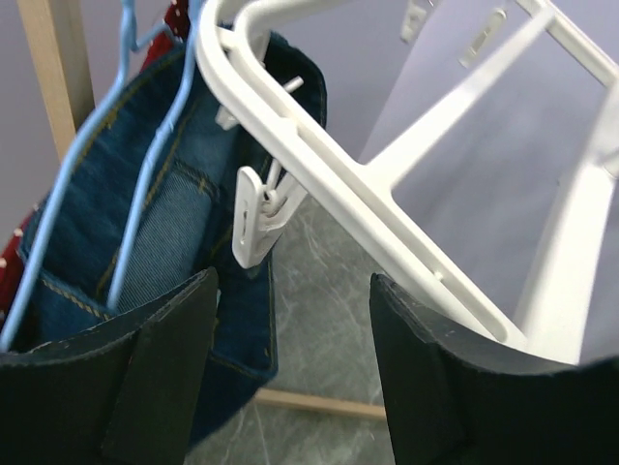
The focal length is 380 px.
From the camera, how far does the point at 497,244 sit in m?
0.623

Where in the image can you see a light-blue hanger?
(145, 165)

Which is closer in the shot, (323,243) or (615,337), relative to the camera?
(615,337)

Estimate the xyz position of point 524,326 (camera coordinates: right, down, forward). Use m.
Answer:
(0.087, 0.037, 0.150)

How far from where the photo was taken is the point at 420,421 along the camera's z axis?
0.083m

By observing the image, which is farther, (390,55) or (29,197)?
(390,55)

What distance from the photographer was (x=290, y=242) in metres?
0.725

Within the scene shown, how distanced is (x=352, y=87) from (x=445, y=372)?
2.110 feet

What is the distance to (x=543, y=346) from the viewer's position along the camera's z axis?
0.145 meters

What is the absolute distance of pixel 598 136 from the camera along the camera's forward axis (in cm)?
24.8

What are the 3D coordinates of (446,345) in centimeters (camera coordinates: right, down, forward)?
(2.9, 2.3, 7.9)

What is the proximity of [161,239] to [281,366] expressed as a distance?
431 mm

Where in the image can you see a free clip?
(253, 218)

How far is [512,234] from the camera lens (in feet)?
1.960

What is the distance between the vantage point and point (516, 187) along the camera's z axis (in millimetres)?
570

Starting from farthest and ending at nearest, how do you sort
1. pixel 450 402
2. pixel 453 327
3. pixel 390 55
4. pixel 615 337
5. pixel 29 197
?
pixel 390 55, pixel 615 337, pixel 29 197, pixel 453 327, pixel 450 402

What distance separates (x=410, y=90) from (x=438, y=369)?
67.3 cm

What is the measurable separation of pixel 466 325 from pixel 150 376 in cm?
9.8

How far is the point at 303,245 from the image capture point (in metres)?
0.728
